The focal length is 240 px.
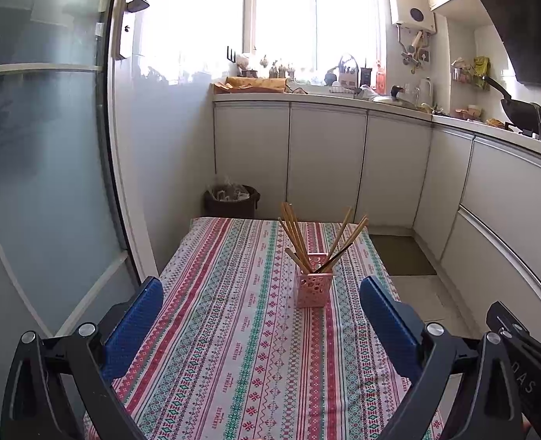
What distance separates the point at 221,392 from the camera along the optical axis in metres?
0.317

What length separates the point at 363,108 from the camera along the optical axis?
1070mm

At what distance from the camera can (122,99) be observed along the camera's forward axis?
34.5 cm

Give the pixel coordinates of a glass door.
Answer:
(39, 175)

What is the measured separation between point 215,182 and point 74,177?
1.029 metres

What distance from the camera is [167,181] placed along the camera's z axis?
794 mm

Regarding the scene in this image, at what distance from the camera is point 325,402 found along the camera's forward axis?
30.2 cm

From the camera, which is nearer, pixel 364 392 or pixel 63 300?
pixel 63 300

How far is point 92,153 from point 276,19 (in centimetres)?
185.1

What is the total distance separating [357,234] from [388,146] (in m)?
0.919

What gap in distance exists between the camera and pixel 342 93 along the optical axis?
141.1cm

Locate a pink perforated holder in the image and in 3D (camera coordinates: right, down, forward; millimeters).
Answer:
(313, 284), at (88, 132, 477)

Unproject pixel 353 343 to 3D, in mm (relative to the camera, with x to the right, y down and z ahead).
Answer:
(166, 244, 415)

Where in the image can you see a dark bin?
(231, 200)

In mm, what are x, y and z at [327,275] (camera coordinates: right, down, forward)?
(114, 111, 463)

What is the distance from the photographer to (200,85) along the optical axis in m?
0.937

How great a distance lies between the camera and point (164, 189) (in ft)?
2.537

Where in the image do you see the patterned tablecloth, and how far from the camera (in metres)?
(239, 332), 0.441 metres

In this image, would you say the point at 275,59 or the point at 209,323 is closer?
the point at 209,323

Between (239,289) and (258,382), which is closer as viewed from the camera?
(258,382)

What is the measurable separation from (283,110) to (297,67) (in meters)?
0.734
